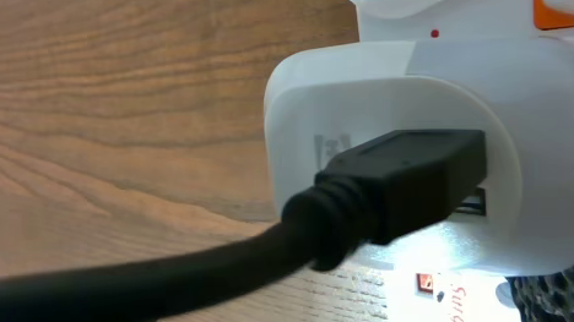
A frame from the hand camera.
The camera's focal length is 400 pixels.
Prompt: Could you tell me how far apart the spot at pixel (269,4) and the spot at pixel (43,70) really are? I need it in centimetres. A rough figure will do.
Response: 19

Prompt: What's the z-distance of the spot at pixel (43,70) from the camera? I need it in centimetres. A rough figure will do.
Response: 26

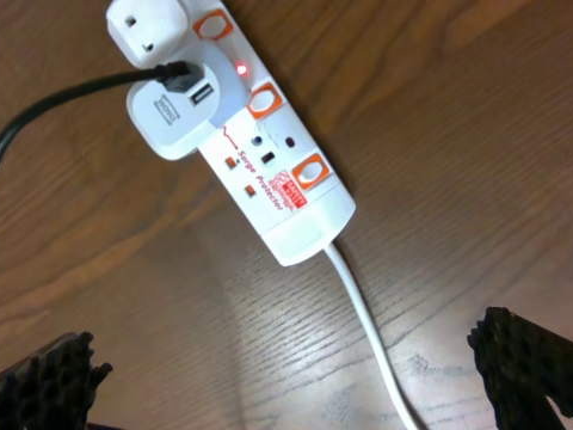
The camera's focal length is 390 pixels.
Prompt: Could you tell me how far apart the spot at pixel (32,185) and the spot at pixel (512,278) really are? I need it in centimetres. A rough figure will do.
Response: 36

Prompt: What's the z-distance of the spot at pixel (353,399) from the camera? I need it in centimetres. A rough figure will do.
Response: 31

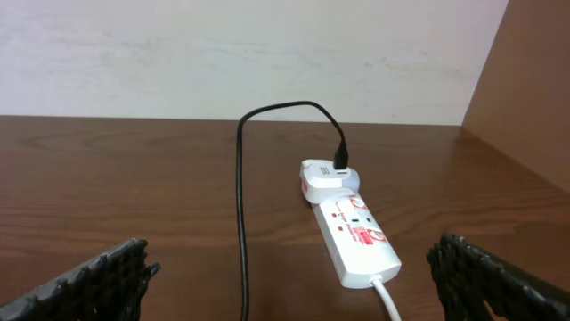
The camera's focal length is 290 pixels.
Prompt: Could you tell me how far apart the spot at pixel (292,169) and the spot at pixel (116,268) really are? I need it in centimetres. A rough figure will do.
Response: 39

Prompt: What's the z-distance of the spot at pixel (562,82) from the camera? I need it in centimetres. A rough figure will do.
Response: 50

